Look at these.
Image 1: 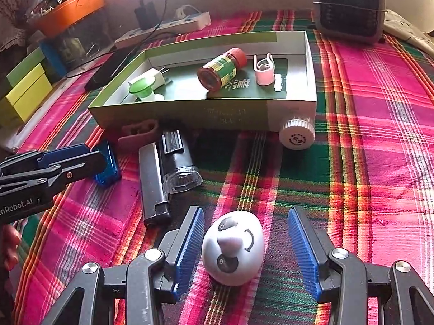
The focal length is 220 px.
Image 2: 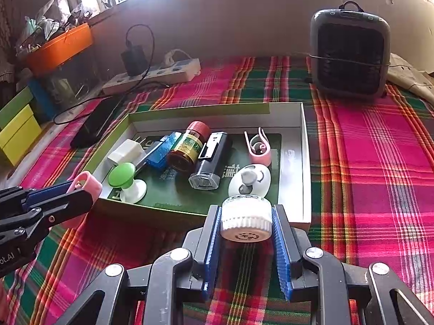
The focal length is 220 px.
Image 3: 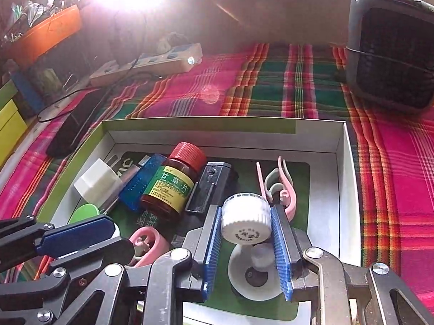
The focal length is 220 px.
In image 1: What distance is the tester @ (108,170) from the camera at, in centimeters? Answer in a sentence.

In camera coordinates, the tester @ (108,170) has a depth of 17.3 centimetres.

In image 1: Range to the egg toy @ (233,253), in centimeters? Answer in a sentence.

The egg toy @ (233,253) sits 10.6 centimetres from the camera.

